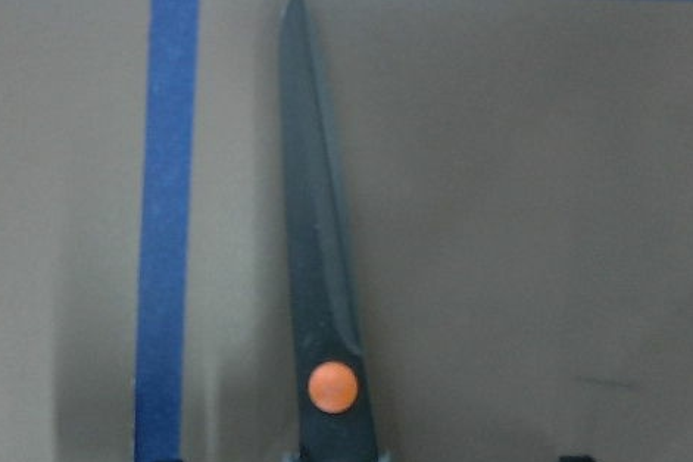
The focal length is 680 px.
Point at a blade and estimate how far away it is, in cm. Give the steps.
Pixel: (337, 443)
Opposite edges: (288, 250), (348, 243)
Apparent span = sqrt((348 - 288)^2 + (250 - 243)^2) = 60 px
True span: about 1.3 cm
Distance from the camera = focal length * true span / apparent span = 680 * 1.3 / 60 = 14.7 cm
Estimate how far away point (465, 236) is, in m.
0.146
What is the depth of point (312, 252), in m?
0.143
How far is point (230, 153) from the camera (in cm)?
14.5
